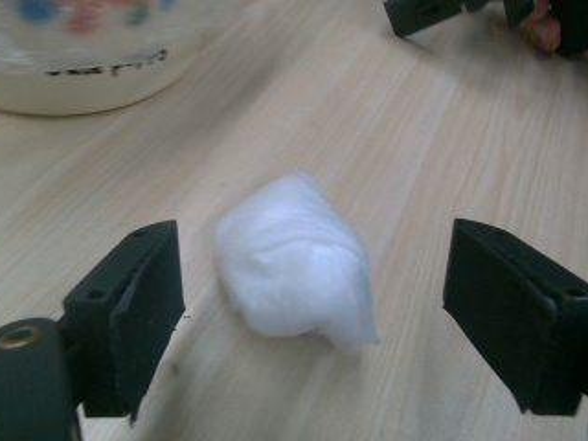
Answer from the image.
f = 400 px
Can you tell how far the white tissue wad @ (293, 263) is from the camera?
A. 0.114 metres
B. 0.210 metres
A.
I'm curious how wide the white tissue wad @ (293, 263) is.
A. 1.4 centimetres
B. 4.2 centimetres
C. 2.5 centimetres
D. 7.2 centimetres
B.
